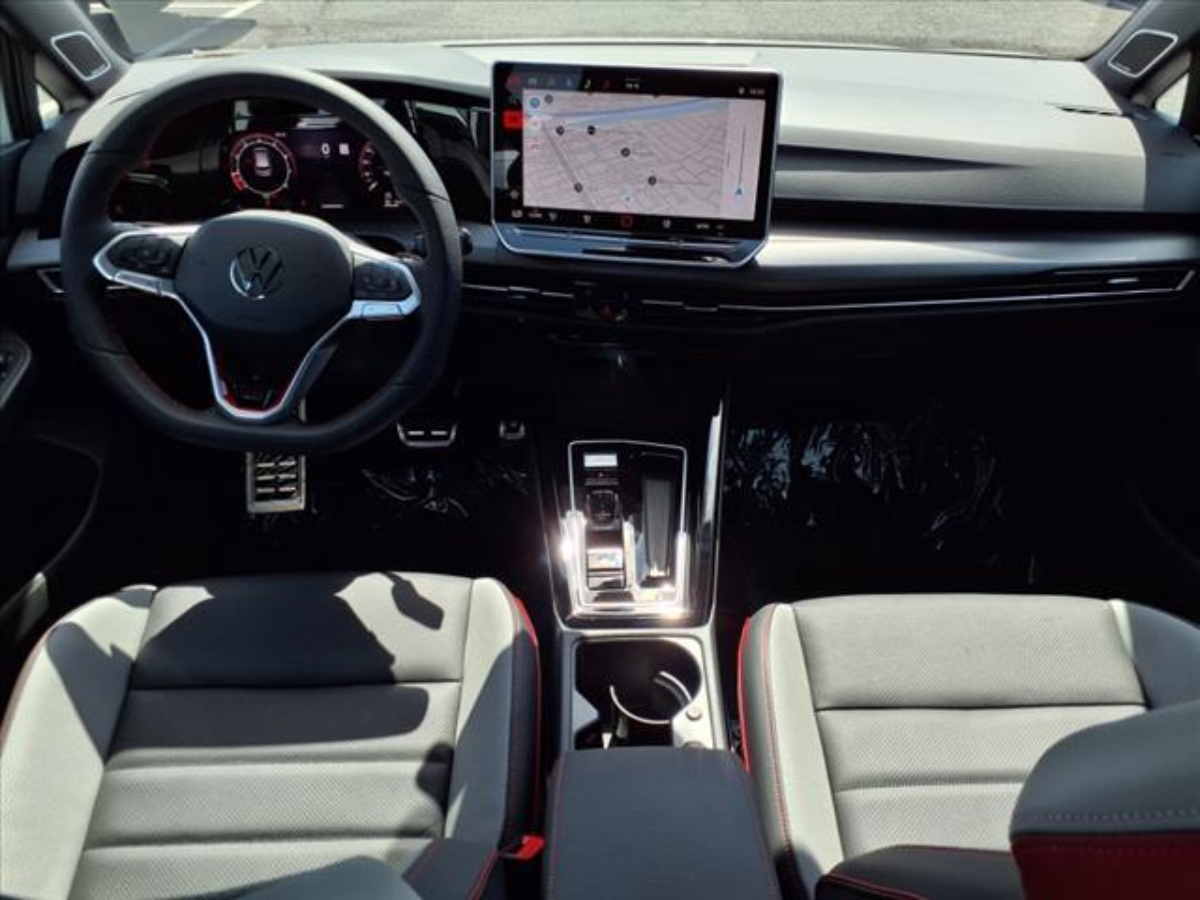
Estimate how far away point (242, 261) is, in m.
0.84
